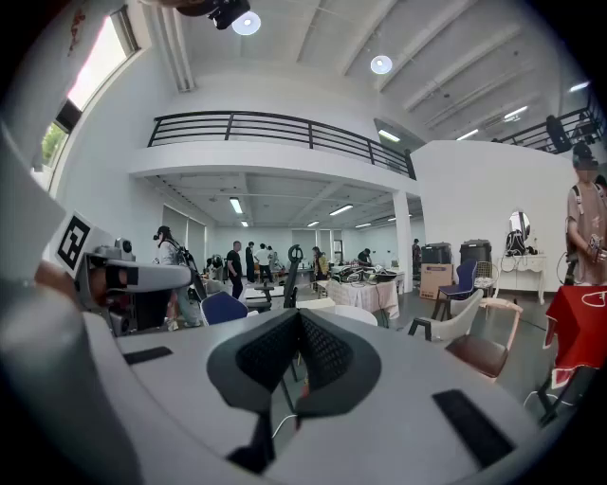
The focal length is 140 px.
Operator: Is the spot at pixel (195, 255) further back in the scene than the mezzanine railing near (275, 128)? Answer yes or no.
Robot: Yes.
